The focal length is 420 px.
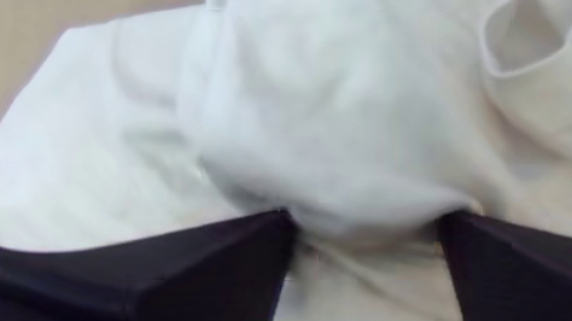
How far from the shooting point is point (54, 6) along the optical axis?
0.717 ft

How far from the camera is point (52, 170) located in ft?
0.598

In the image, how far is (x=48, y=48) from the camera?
217 millimetres

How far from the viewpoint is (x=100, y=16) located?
0.701 feet

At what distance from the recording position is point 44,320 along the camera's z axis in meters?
0.048

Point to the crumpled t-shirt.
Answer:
(337, 66)
